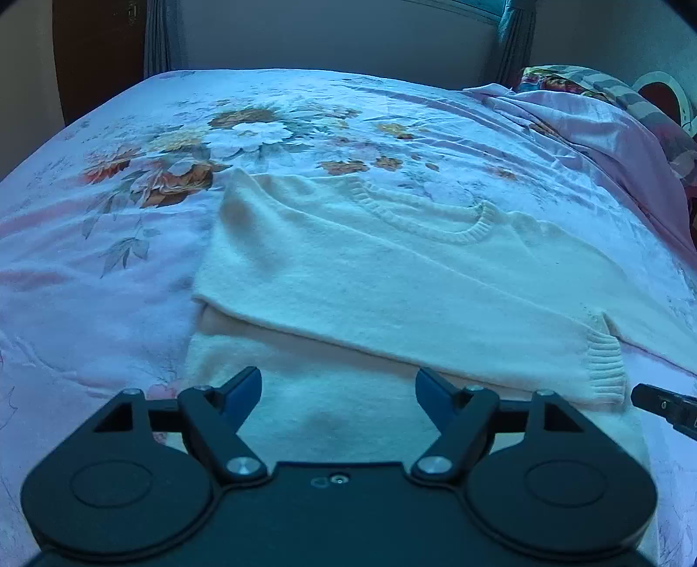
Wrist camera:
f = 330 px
Q: Compute the depth of point (348, 497) in camera coordinates. (in m) Format: JSON
A: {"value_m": 0.052}
Q: Compute the depth of point (159, 150) in camera coordinates. (in m) Format: JSON
A: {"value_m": 0.393}
Q: Compute the depth of point (321, 215) in camera coordinates. (in m) Format: JSON
A: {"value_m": 0.304}
